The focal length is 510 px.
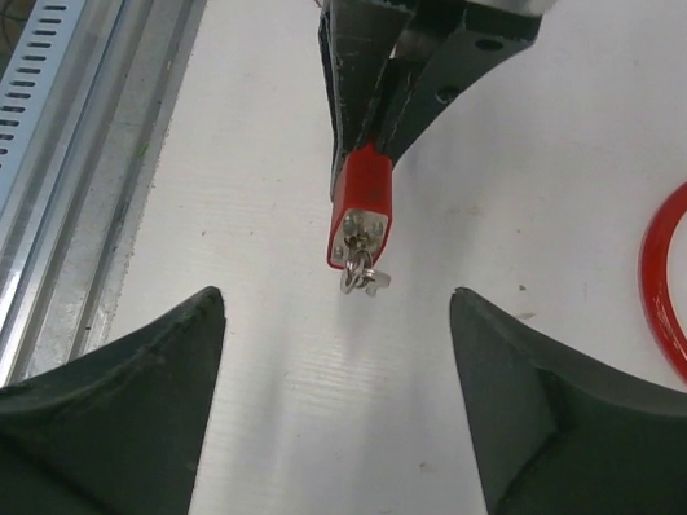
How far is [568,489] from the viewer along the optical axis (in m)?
0.071

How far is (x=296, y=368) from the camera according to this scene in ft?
0.917

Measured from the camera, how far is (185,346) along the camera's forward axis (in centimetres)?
10.5

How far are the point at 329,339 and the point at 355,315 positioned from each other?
20mm

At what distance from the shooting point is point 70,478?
2.46 inches

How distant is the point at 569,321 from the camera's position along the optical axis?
285 mm

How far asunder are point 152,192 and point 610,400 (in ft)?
0.974

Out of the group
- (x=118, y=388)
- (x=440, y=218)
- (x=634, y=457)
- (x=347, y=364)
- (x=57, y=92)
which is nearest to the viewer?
(x=634, y=457)

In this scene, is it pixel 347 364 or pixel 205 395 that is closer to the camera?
pixel 205 395

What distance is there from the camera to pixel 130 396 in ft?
0.258

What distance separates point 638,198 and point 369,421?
21.2cm

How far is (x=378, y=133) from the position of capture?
187 millimetres

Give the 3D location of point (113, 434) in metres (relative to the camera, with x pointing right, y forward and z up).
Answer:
(-0.033, 0.073, -0.026)

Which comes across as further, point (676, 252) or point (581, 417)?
point (676, 252)

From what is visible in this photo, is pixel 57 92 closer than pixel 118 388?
No

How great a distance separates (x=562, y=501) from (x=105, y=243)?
11.66 inches

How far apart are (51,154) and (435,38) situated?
0.284 metres

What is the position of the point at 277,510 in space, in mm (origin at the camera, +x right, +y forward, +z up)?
(-34, 258, -128)

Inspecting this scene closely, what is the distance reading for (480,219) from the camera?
0.999 ft

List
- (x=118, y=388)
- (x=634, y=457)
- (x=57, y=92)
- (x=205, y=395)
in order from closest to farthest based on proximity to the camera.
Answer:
1. (x=634, y=457)
2. (x=118, y=388)
3. (x=205, y=395)
4. (x=57, y=92)

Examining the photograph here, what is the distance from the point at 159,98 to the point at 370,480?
27.3 centimetres

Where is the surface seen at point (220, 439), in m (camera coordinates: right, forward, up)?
(-0.065, 0.269, -0.096)

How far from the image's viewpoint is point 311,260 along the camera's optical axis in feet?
0.978
